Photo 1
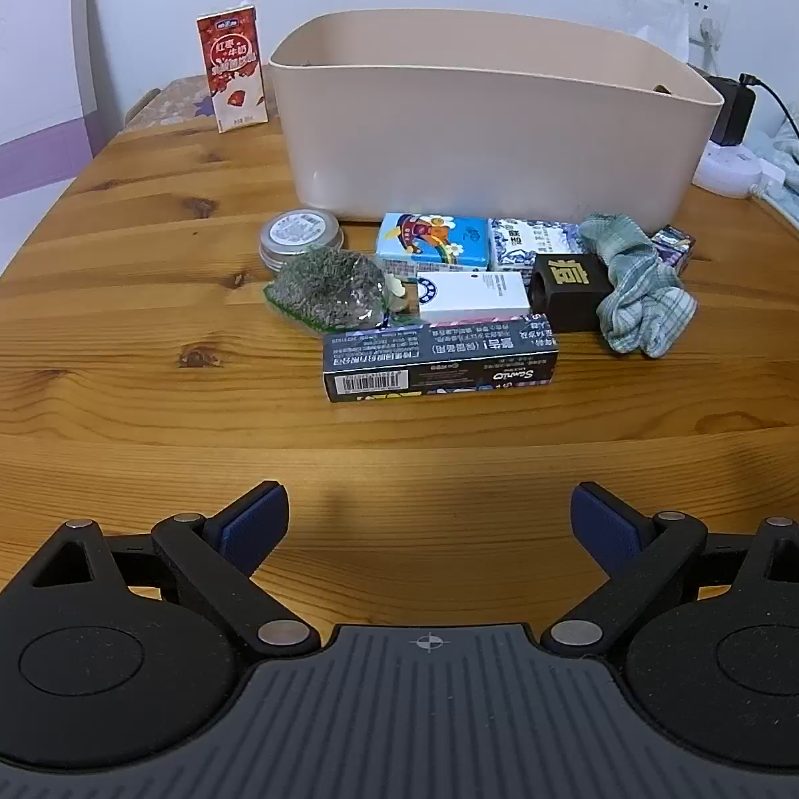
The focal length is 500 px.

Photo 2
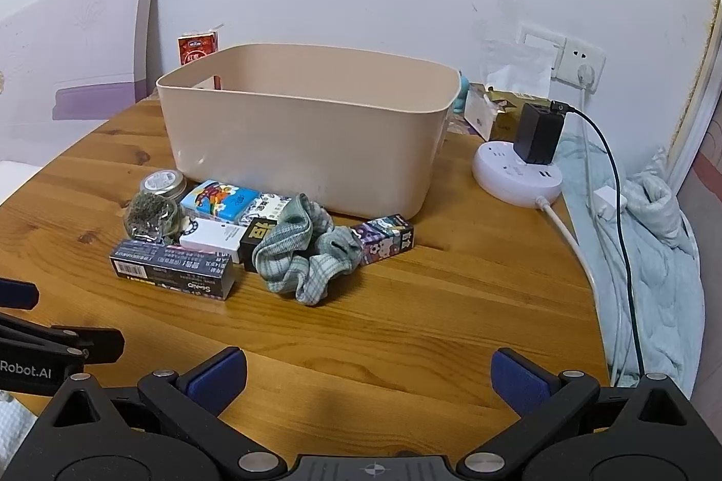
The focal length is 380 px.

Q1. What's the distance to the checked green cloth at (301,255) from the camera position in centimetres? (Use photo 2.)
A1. 26.3cm

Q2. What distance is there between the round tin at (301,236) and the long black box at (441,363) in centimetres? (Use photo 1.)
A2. 12.7cm

